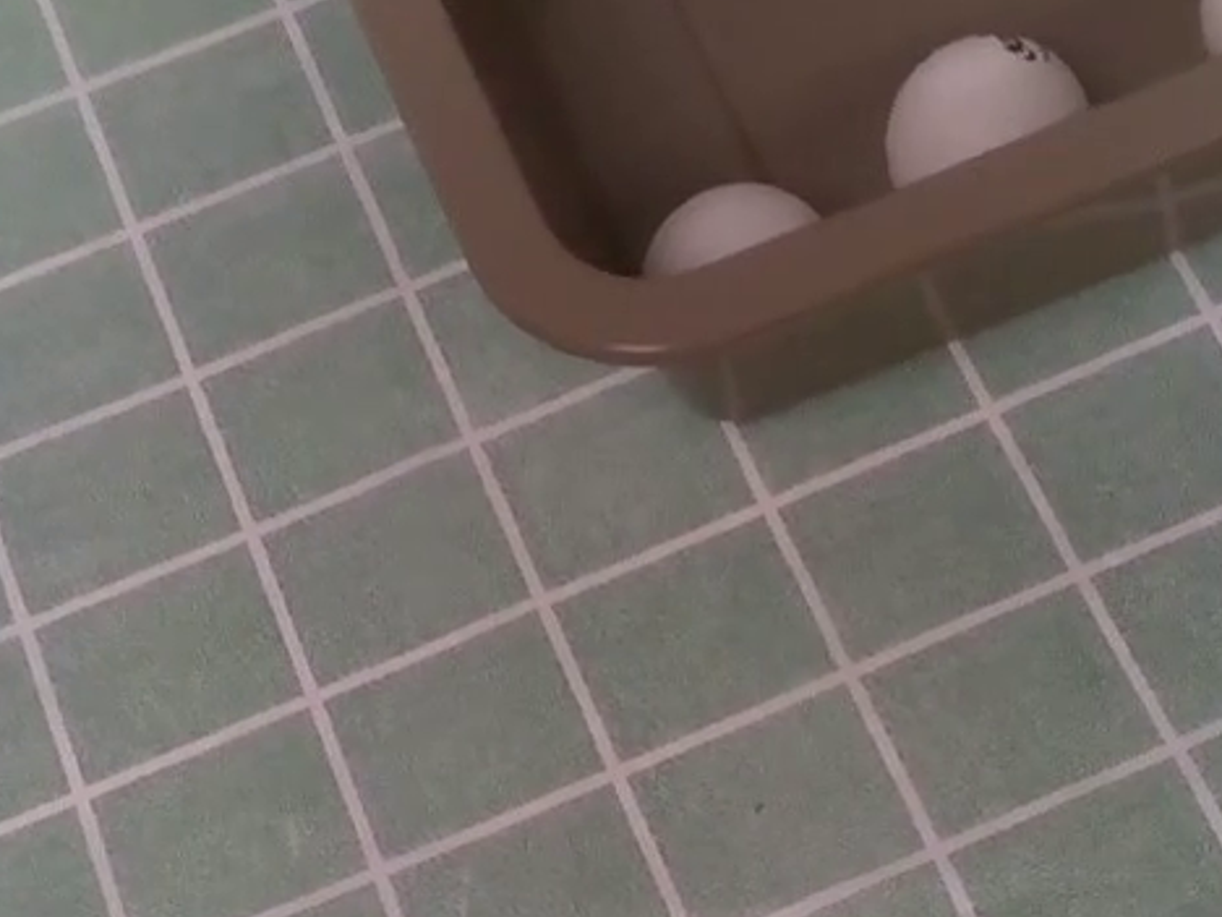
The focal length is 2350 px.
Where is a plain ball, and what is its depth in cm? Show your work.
Pixel: (988, 90)
Edges: (885, 132), (1062, 60)
Size in pixels = √((1062 − 885)² + (132 − 60)²) = 191 px
Physical size ≈ 3.6 cm
Distance = focal length × physical size / size in pixels = 2350 × 3.6 / 191 = 44.3 cm
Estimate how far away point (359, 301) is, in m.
0.486
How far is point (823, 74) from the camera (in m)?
0.492
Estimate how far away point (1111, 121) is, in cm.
37.8
